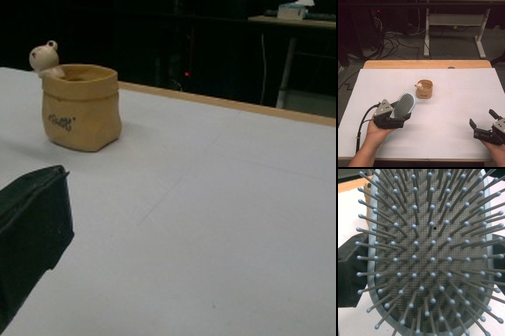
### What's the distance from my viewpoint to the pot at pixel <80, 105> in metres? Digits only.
0.306

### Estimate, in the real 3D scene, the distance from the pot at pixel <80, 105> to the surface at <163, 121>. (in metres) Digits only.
0.133

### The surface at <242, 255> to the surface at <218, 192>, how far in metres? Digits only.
0.074

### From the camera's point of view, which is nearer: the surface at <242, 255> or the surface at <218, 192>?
surface at <242, 255>

